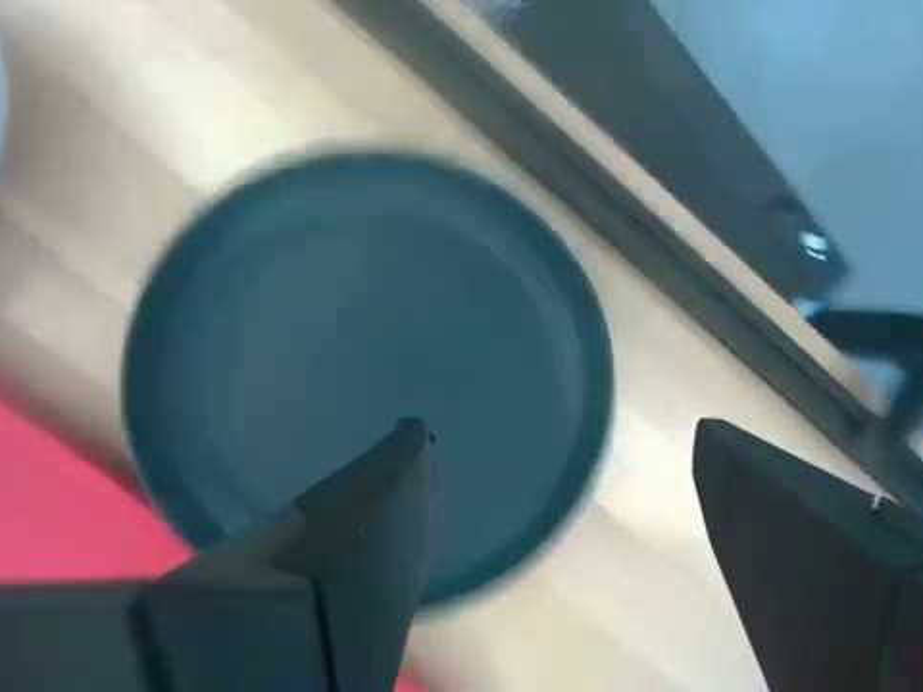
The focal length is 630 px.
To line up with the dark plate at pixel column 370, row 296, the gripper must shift left.
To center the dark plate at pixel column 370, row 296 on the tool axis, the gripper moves 7.7 centimetres left and 2.1 centimetres down.
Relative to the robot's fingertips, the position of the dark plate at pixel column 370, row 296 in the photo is higher.
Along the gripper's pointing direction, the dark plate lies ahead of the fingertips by 16.9 centimetres.
